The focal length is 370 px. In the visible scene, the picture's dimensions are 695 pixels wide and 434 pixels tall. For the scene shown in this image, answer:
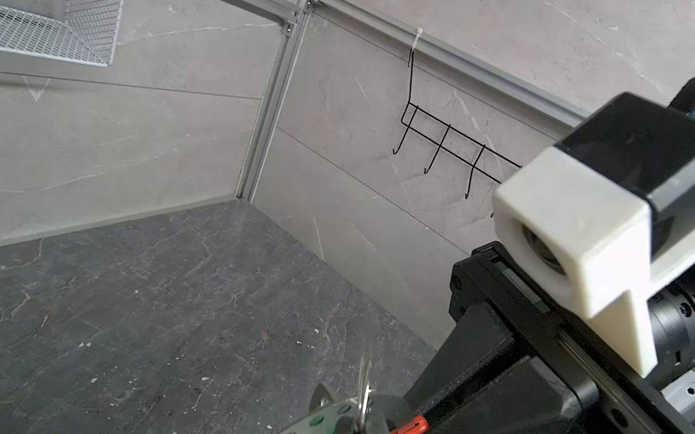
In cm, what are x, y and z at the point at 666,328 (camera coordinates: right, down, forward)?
(12.7, 4.1, 14.1)

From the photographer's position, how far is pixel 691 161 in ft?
0.251

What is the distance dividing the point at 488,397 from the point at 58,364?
1.661 ft

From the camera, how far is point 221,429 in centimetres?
45.1

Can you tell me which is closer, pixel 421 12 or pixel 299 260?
pixel 421 12

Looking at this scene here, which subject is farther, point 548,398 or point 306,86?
point 306,86

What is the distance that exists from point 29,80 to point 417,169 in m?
0.625

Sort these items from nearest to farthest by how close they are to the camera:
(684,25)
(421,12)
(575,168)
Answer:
(575,168), (684,25), (421,12)

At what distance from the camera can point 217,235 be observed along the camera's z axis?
0.774 m

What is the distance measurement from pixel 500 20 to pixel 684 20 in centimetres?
25.9

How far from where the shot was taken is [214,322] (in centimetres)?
58.6

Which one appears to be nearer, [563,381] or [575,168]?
[575,168]

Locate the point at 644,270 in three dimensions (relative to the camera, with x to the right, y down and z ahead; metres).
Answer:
(0.075, 0.013, 0.090)

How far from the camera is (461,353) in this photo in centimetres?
14.4

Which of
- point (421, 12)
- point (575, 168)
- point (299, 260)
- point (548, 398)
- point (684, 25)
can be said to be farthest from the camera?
point (299, 260)

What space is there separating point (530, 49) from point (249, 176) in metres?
0.672

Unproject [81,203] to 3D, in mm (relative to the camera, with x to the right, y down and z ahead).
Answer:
(-447, -19, 648)

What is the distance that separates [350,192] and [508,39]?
419 millimetres

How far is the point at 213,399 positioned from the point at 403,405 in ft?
1.373

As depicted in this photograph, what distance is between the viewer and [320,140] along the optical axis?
0.873 m

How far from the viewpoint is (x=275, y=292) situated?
697mm

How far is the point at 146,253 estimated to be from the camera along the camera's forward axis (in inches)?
25.59

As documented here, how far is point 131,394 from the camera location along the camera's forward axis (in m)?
0.447
